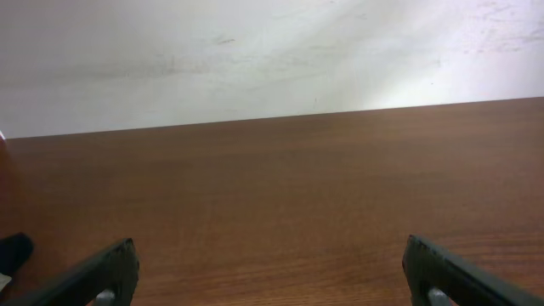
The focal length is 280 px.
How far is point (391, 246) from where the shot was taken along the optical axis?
0.985 feet

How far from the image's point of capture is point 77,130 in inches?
24.14

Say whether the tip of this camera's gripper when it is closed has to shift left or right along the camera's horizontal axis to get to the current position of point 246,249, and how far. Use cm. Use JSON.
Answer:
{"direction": "left", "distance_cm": 2.8}

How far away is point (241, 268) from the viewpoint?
0.29 m

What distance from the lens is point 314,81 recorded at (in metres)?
0.59

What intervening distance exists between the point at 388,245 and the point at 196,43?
48.5cm

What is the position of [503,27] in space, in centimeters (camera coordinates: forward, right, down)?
(56.5, 47.7, -26.1)

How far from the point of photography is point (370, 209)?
352mm

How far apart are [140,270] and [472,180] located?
1.458 feet

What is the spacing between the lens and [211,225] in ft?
1.13

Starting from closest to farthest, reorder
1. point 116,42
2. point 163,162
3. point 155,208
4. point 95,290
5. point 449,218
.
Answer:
point 95,290
point 449,218
point 155,208
point 163,162
point 116,42

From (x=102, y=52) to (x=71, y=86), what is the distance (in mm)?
104

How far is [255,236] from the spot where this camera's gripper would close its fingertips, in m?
0.24

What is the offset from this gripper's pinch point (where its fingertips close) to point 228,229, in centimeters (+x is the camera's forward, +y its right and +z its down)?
(24.1, -5.3, 5.8)

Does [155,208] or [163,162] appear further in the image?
[163,162]

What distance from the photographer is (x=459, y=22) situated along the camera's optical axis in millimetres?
555

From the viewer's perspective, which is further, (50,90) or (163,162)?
(50,90)

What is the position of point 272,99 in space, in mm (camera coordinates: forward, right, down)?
(608, -1, -121)

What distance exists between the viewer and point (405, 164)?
435 millimetres

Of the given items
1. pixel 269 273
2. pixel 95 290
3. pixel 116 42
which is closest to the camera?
pixel 95 290

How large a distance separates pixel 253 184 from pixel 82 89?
441 mm

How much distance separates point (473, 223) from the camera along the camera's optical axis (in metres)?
0.32

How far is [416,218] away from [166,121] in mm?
524

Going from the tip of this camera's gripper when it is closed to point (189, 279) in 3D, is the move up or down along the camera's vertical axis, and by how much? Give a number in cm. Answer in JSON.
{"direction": "down", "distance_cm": 9.3}

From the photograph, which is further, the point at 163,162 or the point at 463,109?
the point at 463,109

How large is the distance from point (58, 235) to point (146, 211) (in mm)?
105

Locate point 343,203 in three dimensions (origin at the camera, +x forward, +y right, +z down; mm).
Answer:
(364, 93, 66)
